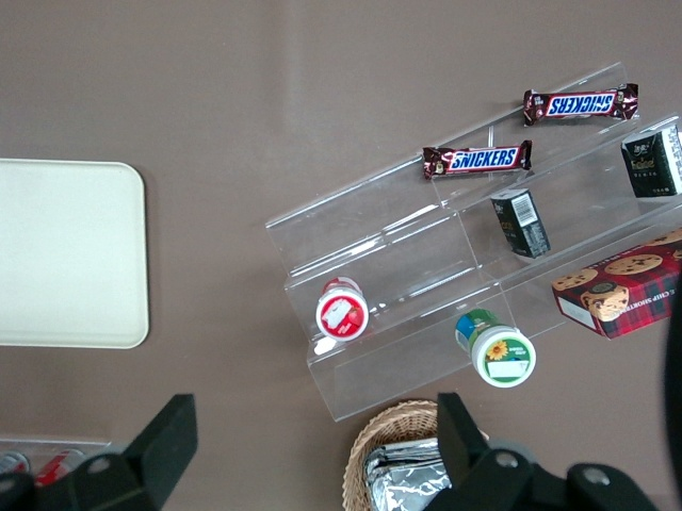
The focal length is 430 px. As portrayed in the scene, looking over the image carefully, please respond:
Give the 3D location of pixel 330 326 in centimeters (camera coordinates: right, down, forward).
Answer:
(-1.6, 7.1, 40.3)

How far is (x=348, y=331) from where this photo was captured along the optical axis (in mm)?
405

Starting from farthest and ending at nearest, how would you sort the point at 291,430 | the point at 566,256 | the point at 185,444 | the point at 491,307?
1. the point at 291,430
2. the point at 566,256
3. the point at 491,307
4. the point at 185,444

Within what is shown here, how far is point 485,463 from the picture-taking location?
0.099 meters

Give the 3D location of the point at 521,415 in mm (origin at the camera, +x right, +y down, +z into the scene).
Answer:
(253, 238, 618)

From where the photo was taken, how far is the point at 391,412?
0.596m

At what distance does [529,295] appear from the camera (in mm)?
531

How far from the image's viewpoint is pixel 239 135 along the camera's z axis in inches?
22.21

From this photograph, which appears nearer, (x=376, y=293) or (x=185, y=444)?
(x=185, y=444)

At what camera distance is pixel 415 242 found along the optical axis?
0.583 metres

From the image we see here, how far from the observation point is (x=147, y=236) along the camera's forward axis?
0.582 metres

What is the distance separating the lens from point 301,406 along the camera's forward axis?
616 mm

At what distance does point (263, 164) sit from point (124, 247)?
22.5 centimetres

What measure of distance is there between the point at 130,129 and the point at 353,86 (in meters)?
0.300

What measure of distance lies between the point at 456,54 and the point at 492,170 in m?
0.159

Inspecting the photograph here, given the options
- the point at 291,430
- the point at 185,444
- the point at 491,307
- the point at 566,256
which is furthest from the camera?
the point at 291,430

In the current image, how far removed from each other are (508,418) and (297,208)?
1.416 feet

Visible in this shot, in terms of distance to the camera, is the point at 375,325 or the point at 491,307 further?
the point at 375,325

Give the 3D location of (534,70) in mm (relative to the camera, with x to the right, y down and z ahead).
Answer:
(244, -238, 556)

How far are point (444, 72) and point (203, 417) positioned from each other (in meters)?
0.585

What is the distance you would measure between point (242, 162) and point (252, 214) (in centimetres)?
7.1

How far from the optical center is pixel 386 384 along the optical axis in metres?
0.521

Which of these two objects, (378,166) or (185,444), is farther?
(378,166)
